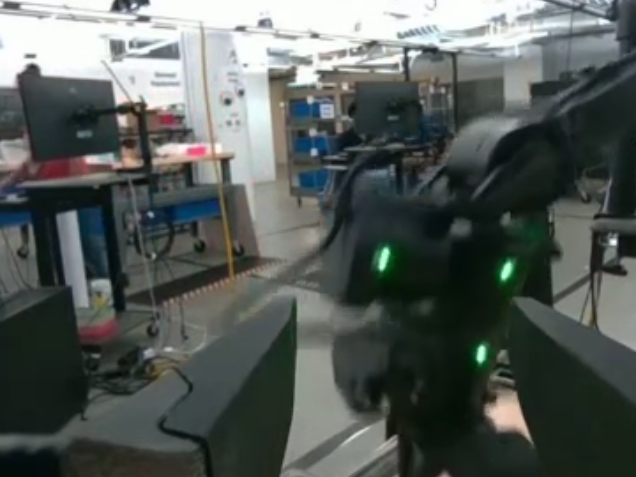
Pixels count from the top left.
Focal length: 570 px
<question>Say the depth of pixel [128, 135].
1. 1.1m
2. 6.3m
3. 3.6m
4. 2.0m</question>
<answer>3. 3.6m</answer>
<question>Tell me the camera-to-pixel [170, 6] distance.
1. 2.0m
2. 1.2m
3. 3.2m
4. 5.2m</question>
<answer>4. 5.2m</answer>
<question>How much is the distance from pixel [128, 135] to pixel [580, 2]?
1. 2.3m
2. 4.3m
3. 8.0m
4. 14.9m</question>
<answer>2. 4.3m</answer>
